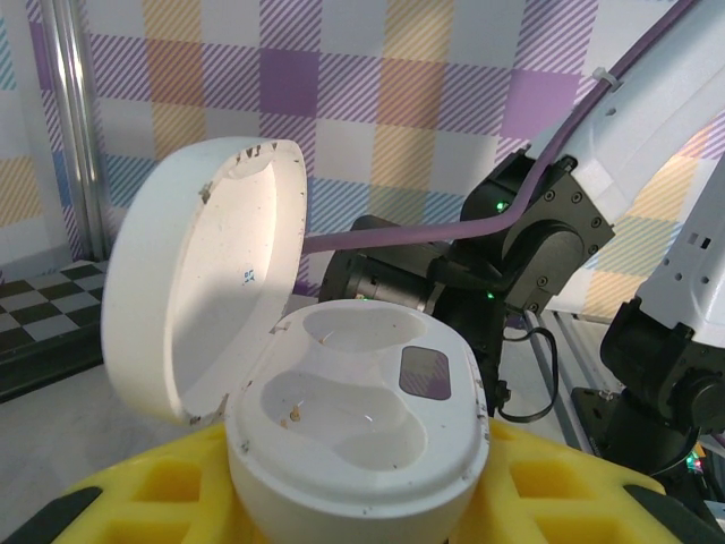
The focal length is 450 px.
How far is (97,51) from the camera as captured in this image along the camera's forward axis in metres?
0.67

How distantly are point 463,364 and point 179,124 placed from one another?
0.72m

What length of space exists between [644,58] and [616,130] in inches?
1.94

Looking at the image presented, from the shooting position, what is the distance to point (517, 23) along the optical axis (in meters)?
0.57

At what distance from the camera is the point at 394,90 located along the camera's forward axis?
24.52 inches

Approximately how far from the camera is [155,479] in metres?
0.07

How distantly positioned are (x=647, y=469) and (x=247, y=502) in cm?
42.0

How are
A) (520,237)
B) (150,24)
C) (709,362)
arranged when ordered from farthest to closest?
(150,24) → (709,362) → (520,237)

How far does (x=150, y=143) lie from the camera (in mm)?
709

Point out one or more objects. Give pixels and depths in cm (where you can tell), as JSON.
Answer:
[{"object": "lid", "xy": [204, 295]}, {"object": "white charging case", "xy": [357, 425], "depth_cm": 6.6}]

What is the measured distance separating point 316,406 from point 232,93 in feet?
2.24

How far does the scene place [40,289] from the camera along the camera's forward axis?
1.738 feet

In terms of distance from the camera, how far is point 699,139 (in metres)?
0.58

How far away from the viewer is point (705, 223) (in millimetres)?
317

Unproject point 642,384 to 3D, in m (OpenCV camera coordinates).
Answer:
(0.225, 0.087, 0.345)

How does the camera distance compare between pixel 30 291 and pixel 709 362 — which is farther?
pixel 30 291

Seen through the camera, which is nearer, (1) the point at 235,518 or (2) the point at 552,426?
(1) the point at 235,518

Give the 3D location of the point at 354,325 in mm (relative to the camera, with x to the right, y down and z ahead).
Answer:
(0, 10, 89)
